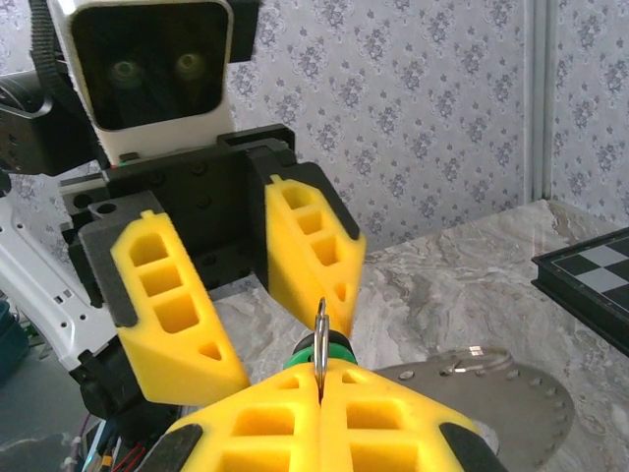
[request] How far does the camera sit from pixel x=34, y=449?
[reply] About 0.508 metres
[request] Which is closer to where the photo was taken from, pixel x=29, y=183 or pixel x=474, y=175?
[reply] Pixel x=29, y=183
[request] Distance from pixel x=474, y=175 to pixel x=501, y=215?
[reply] About 0.100 metres
